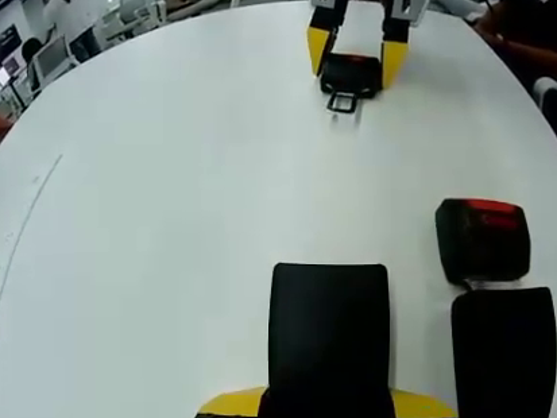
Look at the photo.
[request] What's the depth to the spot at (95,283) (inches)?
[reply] 6.5 inches.
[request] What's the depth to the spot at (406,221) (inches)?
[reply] 6.1 inches.
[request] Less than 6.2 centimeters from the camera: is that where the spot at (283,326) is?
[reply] No.
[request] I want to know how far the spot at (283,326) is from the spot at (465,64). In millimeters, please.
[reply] 368 millimeters.
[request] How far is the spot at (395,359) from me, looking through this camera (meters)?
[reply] 0.114 meters.
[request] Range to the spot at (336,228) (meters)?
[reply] 0.160 meters.
